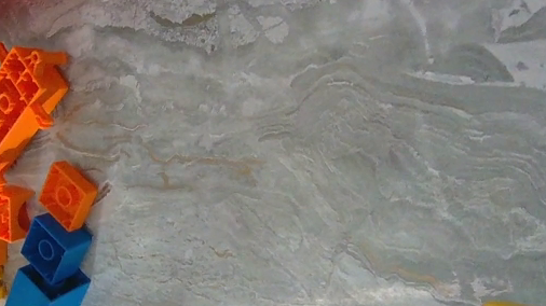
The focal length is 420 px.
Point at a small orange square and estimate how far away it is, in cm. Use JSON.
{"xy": [69, 195], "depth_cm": 25.4}
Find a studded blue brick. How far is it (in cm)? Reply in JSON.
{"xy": [52, 249], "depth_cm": 25.5}
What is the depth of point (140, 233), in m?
0.252
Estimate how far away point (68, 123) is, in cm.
26.2
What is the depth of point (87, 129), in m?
0.256
